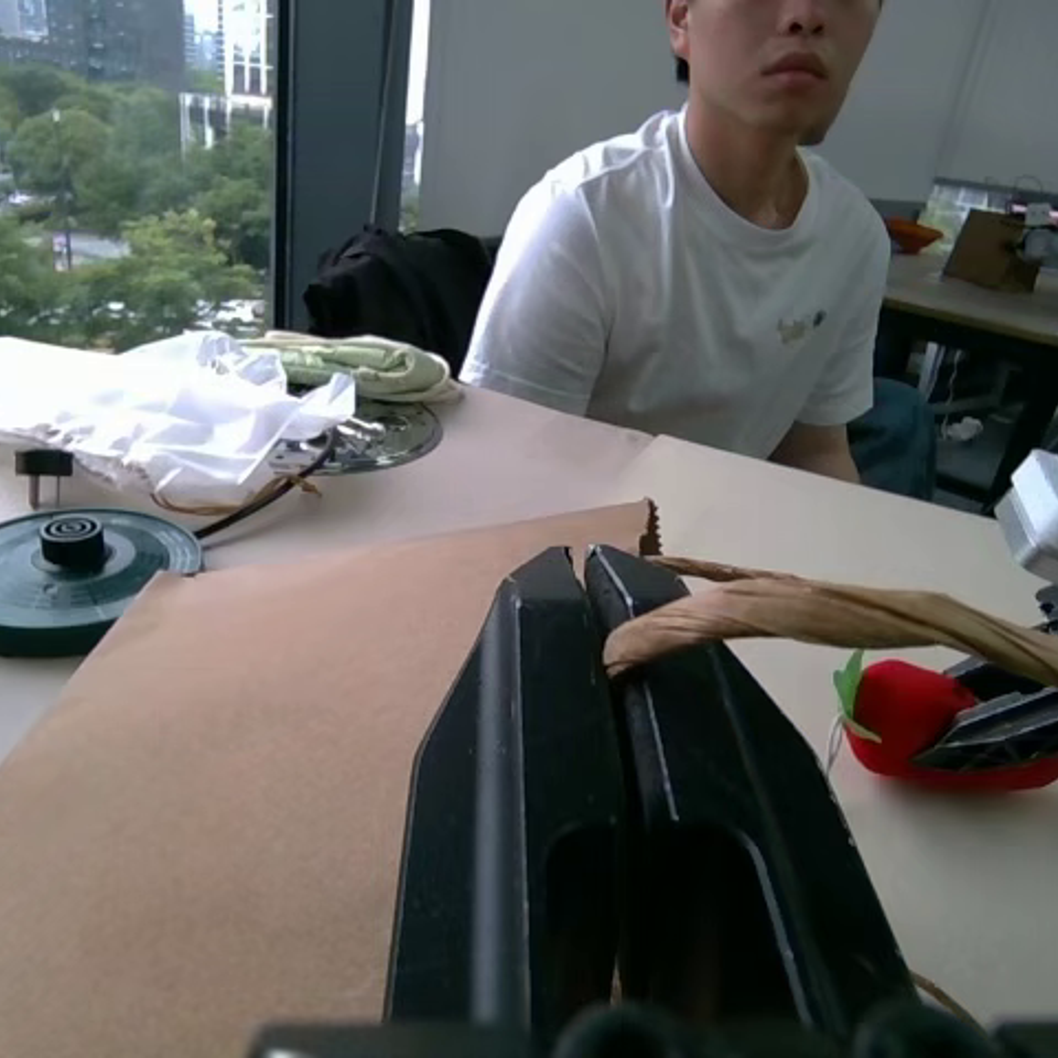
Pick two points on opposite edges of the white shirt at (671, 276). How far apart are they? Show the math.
True size ≈ 39.0 cm
Opposite edges: (509, 228), (872, 337)
Size in the image = √((872 - 509)² + (337 - 228)²) = 379 px
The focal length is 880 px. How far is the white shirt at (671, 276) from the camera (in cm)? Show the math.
Distance = focal length × true size / size in the image = 880 × 39.0 / 379 = 90.6 cm
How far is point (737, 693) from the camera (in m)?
0.067
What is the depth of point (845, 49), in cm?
71.0
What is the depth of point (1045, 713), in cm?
30.5
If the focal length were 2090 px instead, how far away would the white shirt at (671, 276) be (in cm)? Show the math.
Distance = focal length × true size / size in the image = 2090 × 39.0 / 379 = 215.1 cm
